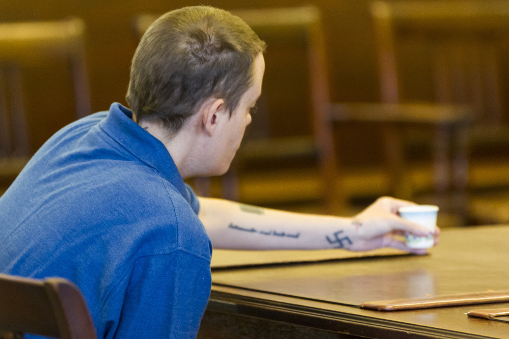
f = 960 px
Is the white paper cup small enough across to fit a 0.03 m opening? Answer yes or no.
no
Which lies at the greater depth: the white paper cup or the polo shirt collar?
white paper cup
